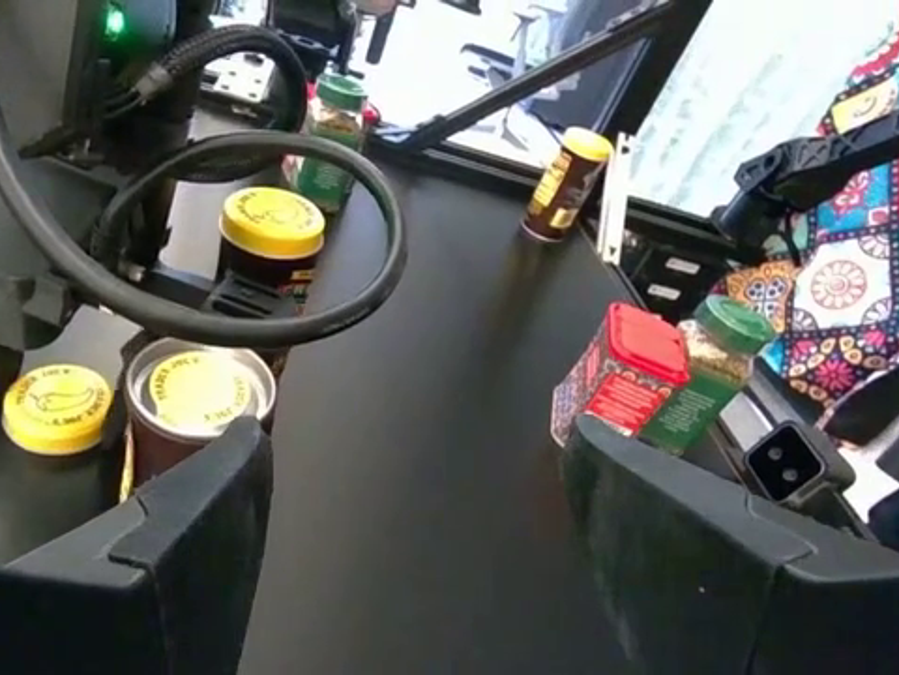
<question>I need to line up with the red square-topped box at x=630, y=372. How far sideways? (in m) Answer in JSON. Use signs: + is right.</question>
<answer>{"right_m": 0.142}</answer>
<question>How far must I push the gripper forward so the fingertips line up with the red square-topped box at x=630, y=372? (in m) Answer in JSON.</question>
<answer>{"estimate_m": 0.220}</answer>
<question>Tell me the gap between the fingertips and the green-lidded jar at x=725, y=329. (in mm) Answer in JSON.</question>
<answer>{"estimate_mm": 321}</answer>
